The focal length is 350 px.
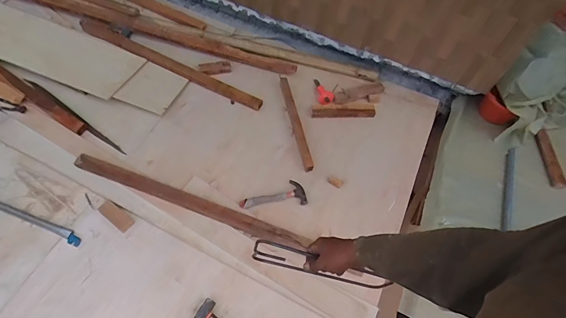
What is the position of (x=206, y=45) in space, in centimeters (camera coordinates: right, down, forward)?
(-42.1, -62.7, 195.5)

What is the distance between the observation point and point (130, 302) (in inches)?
52.36

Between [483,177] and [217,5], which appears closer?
[483,177]

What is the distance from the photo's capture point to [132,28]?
6.422ft

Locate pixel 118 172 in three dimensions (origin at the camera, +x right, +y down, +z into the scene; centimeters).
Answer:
(-73.2, 6.2, 158.0)

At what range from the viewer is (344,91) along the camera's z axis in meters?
1.907

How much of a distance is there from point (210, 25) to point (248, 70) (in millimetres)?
458

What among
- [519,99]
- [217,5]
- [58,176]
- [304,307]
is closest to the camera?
[304,307]

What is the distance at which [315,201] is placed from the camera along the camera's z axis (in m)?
1.614

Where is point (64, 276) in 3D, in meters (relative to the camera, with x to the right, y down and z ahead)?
(-0.848, 0.459, 1.375)

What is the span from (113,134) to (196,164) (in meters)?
0.435

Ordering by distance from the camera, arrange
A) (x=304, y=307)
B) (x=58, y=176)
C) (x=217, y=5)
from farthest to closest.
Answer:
(x=217, y=5)
(x=58, y=176)
(x=304, y=307)

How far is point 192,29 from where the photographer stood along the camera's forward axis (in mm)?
1979

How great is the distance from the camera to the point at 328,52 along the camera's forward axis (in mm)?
1978

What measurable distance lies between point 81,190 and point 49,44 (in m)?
0.934

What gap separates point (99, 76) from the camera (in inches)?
73.49

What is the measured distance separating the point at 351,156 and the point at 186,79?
952 mm

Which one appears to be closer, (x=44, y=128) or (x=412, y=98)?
(x=44, y=128)

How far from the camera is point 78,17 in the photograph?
80.88 inches

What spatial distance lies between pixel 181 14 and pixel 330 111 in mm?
1096

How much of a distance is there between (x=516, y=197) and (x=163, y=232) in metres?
1.686

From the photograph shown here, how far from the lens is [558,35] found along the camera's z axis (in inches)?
83.70

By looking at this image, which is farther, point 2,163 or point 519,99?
point 519,99
